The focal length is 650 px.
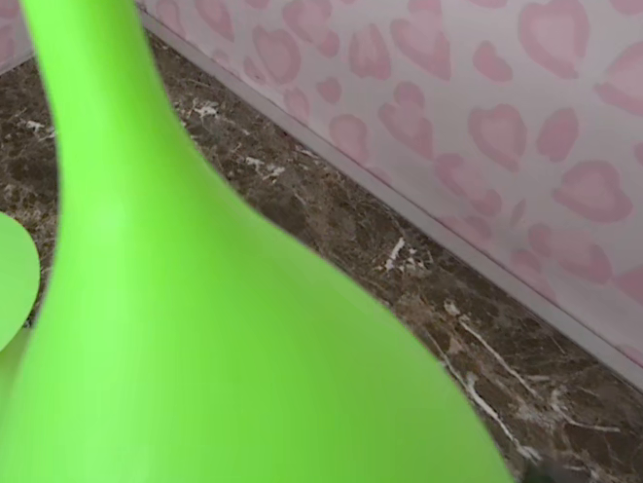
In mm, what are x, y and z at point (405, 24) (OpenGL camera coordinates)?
(76, 189, -590)

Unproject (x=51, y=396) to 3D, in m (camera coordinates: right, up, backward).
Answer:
(-0.024, -0.012, -0.057)

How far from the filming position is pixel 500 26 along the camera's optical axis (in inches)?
20.83

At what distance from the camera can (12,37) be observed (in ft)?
2.598

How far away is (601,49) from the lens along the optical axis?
491mm

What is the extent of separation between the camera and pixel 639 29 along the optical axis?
46.4 centimetres

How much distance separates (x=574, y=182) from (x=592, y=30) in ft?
0.443

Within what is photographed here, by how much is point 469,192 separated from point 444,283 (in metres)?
0.089

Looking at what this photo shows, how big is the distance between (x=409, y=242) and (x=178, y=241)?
0.624 metres

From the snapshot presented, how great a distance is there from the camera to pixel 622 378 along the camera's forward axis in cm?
62.1

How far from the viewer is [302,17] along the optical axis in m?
0.666

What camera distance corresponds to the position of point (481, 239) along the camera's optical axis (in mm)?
689

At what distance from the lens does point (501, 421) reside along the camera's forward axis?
0.585m

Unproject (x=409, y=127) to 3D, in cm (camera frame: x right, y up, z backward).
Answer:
(8.6, 11.1, -66.0)

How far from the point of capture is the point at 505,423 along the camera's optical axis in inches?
23.00
